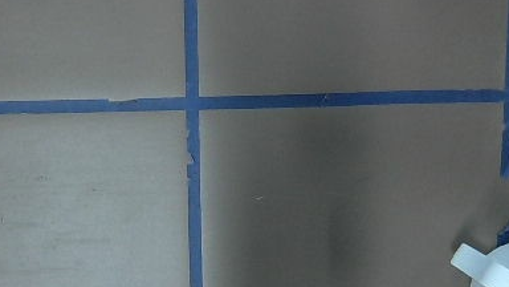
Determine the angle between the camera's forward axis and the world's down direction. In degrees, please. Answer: 6
